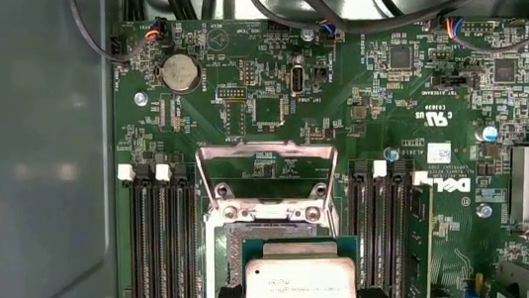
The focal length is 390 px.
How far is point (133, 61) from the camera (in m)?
0.22
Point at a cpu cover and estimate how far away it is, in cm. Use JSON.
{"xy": [266, 149], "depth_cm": 22.1}
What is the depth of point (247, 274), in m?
0.14
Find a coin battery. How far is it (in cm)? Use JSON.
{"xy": [181, 71], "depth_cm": 21.6}
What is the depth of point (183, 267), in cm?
22.5
